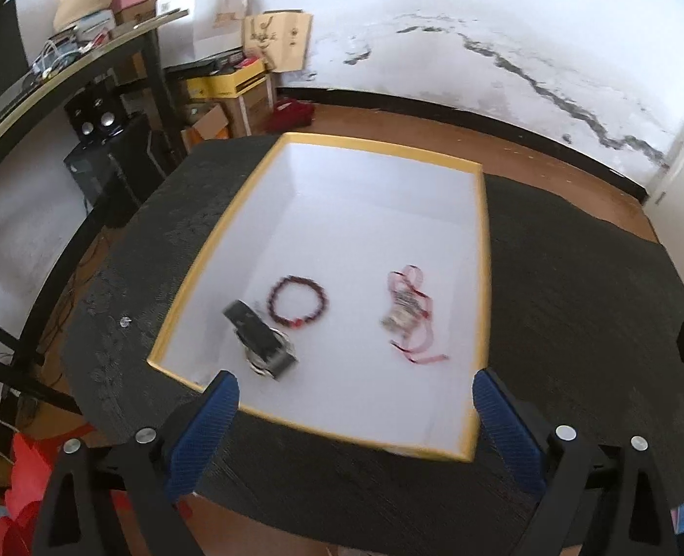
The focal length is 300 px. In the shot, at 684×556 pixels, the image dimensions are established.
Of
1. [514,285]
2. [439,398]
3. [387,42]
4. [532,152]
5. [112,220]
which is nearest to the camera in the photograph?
[439,398]

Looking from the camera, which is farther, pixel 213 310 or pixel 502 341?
pixel 502 341

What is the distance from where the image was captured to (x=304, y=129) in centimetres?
135.8

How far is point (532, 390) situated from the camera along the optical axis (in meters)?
0.268

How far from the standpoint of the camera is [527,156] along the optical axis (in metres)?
1.294

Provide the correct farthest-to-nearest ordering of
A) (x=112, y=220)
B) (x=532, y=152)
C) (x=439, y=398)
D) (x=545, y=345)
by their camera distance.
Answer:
(x=532, y=152), (x=112, y=220), (x=545, y=345), (x=439, y=398)

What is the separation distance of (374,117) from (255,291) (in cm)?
141.9

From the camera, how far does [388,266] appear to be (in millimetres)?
354

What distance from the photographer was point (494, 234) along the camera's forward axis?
0.389m

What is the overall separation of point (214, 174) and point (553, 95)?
1.611m

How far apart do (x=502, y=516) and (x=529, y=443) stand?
25.8 cm

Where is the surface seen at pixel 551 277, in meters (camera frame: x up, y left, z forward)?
(0.003, -0.296, 0.349)

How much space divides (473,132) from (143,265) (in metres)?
1.617

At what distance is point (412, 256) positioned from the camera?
363mm

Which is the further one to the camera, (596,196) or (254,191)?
(596,196)

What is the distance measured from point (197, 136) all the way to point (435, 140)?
3.521ft

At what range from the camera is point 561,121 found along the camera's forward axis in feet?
3.702

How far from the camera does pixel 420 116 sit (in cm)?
142.2

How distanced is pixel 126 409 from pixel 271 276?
24.5 centimetres

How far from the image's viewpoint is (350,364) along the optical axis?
0.292 m

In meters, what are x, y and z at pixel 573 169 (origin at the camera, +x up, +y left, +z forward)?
(0.645, -1.329, 1.269)

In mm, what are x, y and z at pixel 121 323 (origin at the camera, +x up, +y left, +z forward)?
(-57, 293, 315)

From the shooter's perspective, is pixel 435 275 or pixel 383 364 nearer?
pixel 383 364
